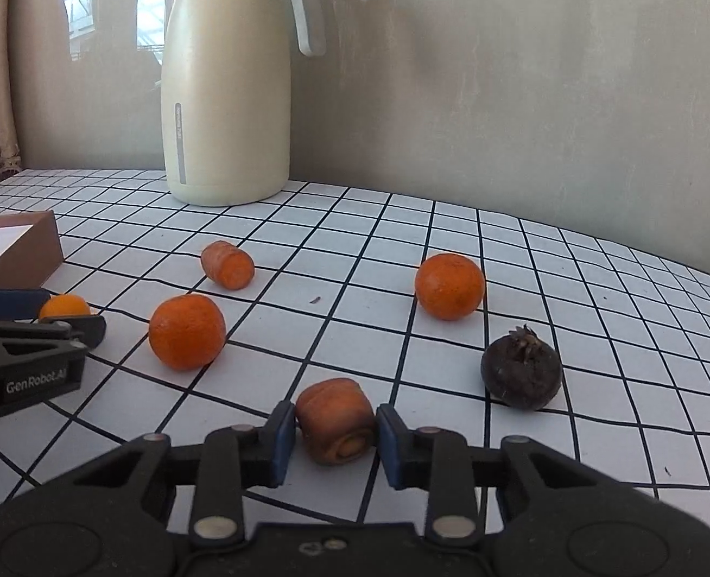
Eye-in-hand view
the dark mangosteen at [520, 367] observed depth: 18.3 cm
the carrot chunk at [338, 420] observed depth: 13.1 cm
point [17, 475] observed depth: 12.1 cm
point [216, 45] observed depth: 30.4 cm
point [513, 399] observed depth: 18.2 cm
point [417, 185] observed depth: 46.8 cm
